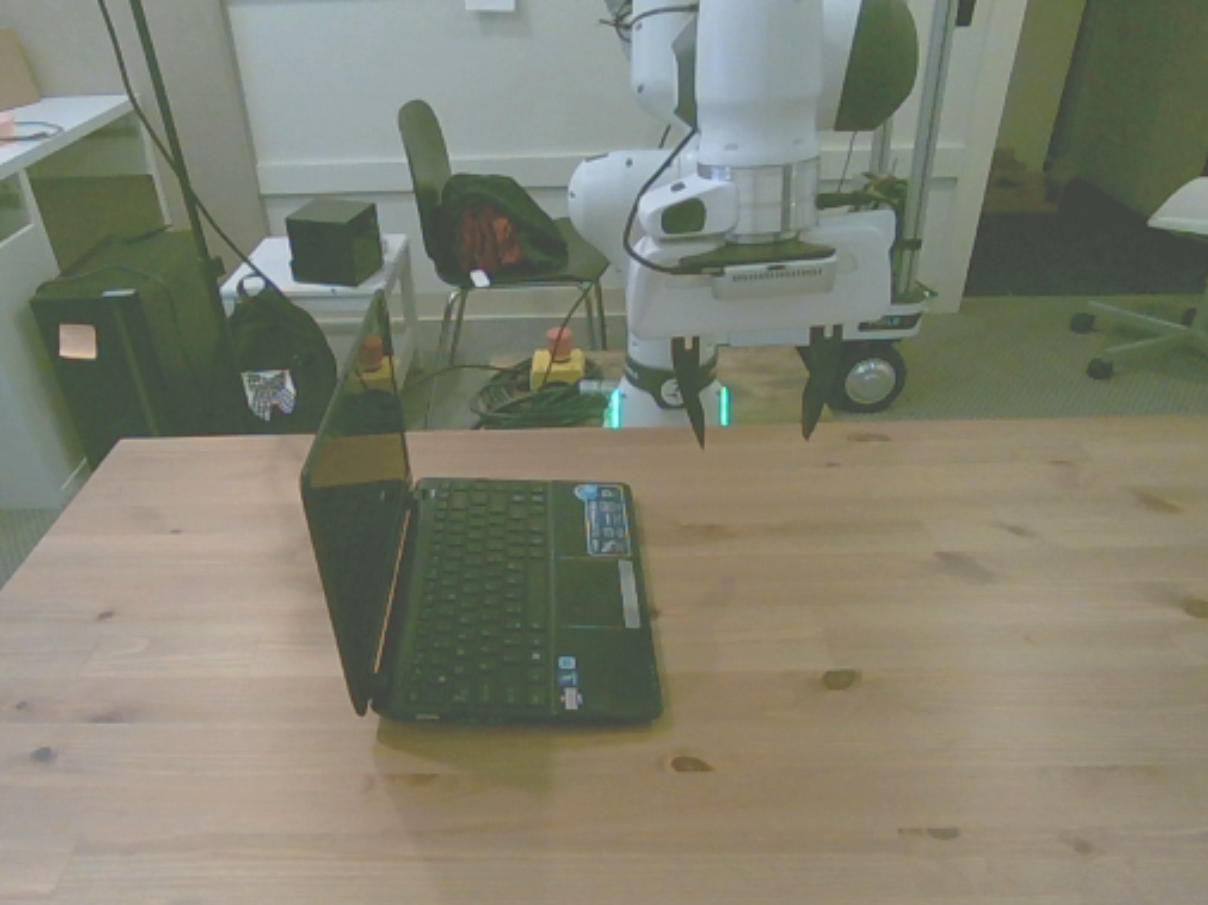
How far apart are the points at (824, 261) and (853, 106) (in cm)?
11.9
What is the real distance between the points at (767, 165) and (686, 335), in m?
0.14
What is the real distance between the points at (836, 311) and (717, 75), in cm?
19.3
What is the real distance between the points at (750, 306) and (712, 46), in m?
0.18
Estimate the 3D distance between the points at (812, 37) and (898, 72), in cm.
11.6
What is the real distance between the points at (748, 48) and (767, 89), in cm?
2.8
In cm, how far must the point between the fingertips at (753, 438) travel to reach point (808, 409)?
5.0
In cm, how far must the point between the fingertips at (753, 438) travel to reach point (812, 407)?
5.4
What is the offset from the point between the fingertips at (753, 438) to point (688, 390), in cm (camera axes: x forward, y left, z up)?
-3.0, 5.8, 3.6
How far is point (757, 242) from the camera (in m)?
0.66
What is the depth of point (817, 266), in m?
0.68
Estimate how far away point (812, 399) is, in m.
0.73
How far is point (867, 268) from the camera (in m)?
0.68
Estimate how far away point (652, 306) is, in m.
0.69
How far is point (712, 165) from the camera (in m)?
0.65
